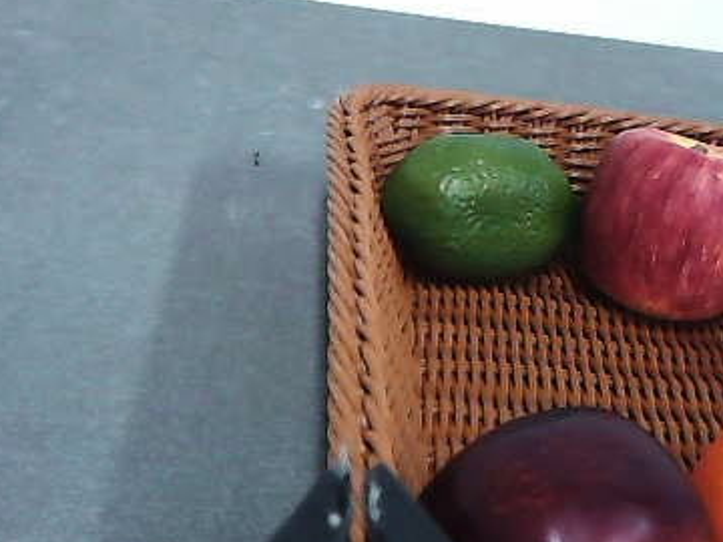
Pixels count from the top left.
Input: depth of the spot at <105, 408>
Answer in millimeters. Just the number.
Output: 300
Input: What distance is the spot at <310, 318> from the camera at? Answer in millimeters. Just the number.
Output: 358
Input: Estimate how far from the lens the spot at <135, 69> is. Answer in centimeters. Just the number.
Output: 54.8
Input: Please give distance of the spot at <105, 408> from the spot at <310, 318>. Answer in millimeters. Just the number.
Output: 90
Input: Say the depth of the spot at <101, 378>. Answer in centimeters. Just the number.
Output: 31.2
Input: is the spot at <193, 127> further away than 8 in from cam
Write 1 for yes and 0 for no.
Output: 1
